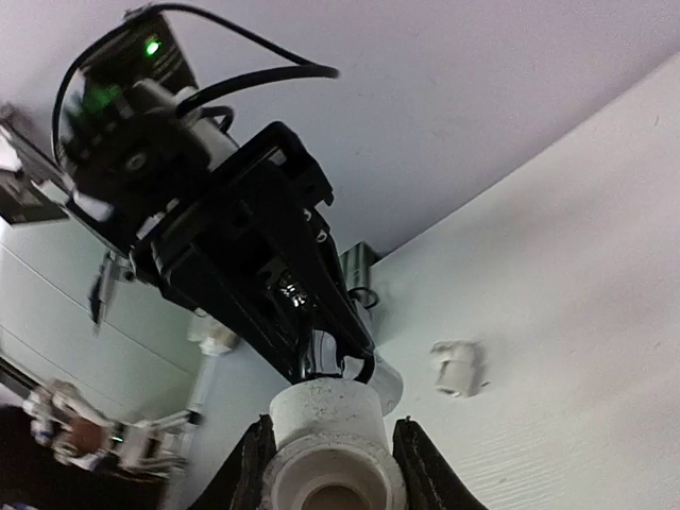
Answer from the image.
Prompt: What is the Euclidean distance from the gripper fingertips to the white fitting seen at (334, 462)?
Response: 1.5 centimeters

